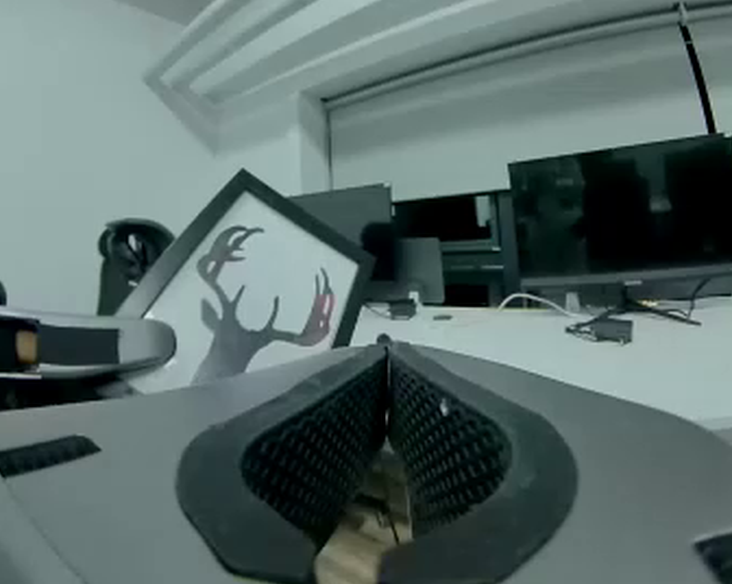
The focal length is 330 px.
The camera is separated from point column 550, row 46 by 93 cm.
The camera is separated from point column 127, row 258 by 76 cm.
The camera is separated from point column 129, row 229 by 71 cm.
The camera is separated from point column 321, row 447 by 9 cm.
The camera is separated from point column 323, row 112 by 159 cm.
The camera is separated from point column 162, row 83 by 154 cm.
